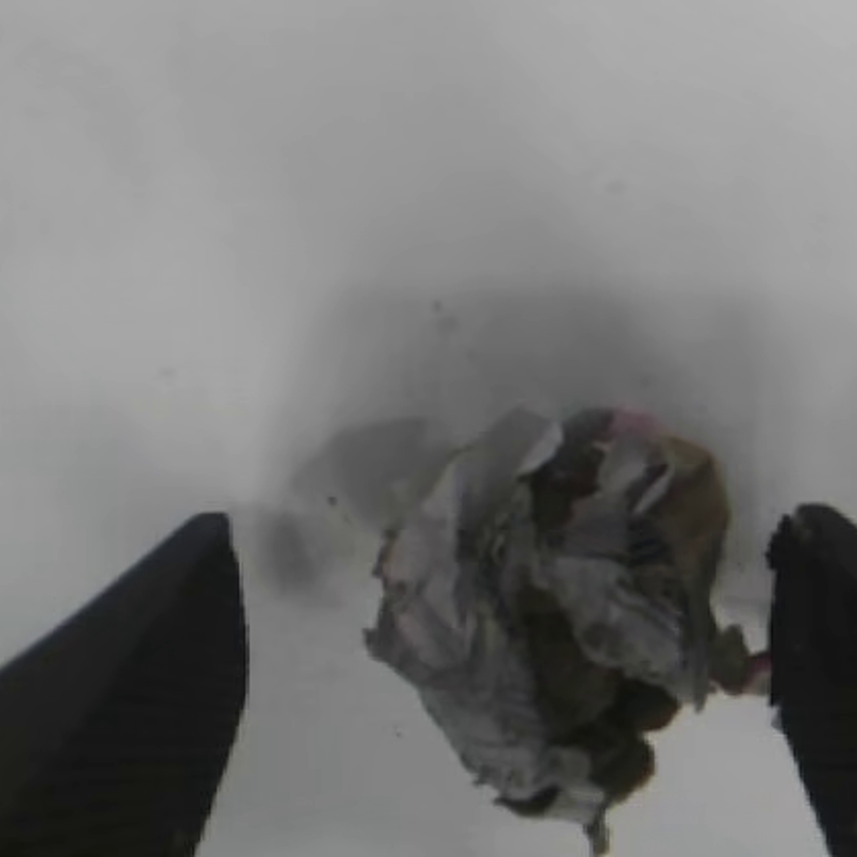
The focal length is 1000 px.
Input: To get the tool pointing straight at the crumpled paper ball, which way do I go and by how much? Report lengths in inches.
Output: 0.2 inches right and 0.3 inches down
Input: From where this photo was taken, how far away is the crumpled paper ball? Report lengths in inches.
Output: About 4.7 inches
